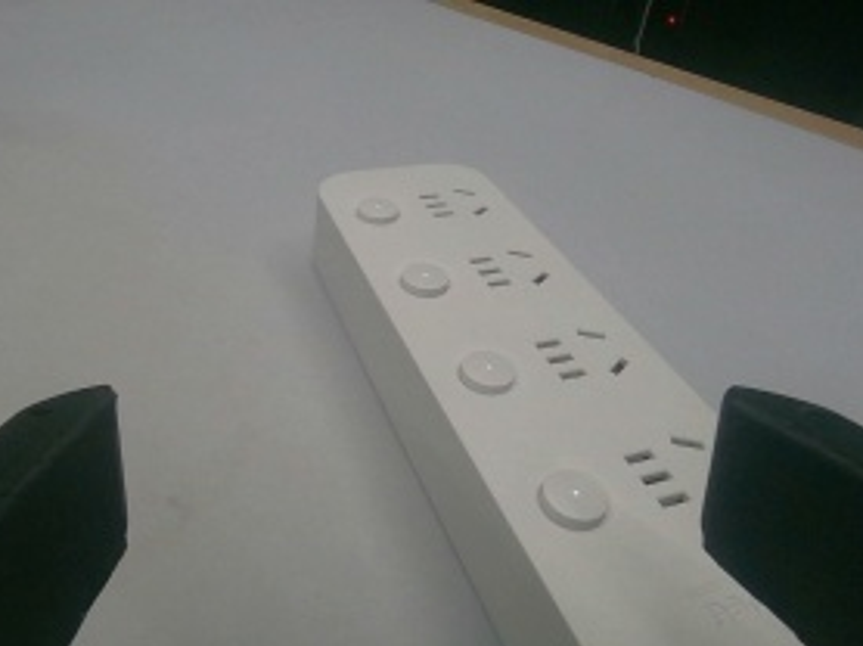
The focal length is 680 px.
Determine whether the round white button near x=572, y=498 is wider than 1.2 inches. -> no
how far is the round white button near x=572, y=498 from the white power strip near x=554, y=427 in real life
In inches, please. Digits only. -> 0.8
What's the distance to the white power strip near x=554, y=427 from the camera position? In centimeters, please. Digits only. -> 16.3
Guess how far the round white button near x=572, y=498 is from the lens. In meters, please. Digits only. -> 0.147
